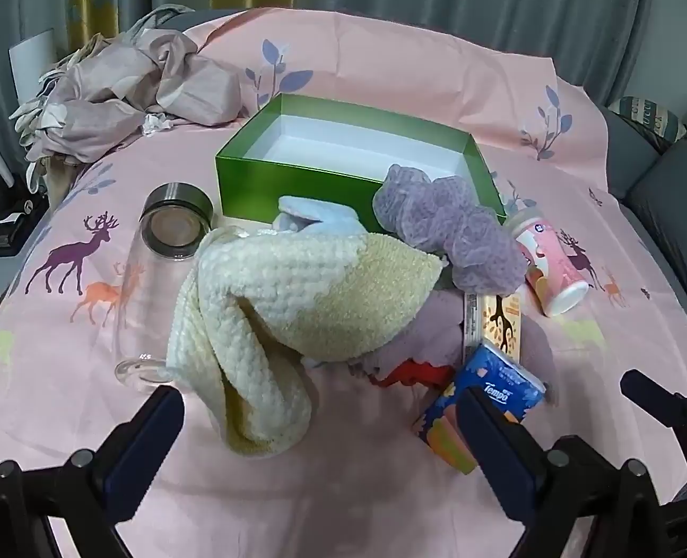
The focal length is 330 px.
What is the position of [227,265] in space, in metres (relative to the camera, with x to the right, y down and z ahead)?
(-0.044, -0.006, 0.120)

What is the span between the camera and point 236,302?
12.6 centimetres

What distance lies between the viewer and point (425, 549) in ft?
0.459

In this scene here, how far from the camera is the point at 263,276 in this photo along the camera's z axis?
12.2 centimetres

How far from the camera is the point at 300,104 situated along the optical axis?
0.399 meters

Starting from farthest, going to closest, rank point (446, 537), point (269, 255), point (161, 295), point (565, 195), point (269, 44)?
point (565, 195) > point (269, 44) > point (161, 295) > point (446, 537) > point (269, 255)

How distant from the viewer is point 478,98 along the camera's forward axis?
0.543 metres

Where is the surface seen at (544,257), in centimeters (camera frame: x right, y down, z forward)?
(20.2, -2.4, 28.1)

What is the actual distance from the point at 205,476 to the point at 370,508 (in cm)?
10.0

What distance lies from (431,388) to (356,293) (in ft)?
0.386

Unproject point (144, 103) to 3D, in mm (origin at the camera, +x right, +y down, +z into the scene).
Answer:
(-308, -286, 391)

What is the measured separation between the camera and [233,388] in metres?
0.149

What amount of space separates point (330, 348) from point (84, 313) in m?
0.216

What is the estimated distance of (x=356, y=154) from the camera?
1.409 feet

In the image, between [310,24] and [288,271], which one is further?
[310,24]

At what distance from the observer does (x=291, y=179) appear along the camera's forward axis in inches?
10.65

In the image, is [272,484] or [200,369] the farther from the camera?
[272,484]

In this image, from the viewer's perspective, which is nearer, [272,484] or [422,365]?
[272,484]

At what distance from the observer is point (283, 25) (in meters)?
0.445

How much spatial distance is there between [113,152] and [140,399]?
0.393m

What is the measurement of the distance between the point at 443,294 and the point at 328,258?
11.2cm

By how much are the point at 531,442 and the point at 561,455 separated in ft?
0.034

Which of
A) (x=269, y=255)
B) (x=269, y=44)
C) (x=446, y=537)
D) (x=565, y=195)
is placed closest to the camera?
(x=269, y=255)
